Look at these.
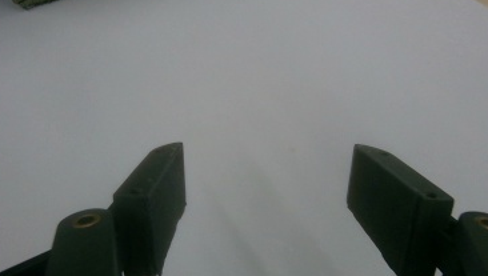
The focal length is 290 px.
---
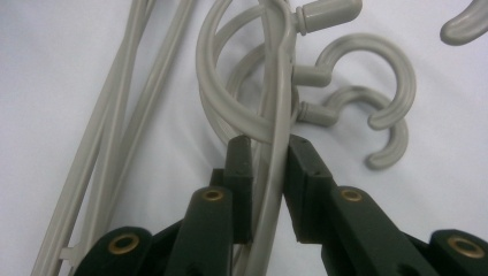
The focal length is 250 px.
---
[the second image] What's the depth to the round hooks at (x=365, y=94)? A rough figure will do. 189 millimeters
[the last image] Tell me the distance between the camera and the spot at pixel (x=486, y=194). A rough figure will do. 172 millimeters
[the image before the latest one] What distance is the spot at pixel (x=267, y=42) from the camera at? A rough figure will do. 276 millimeters
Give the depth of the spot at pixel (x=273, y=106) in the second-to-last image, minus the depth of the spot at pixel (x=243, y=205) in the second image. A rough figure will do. 163 millimeters
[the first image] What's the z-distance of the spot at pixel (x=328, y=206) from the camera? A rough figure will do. 194 millimeters
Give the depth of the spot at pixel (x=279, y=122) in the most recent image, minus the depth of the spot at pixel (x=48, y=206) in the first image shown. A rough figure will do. -97 millimeters
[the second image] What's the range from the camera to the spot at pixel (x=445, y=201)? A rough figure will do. 168 millimeters
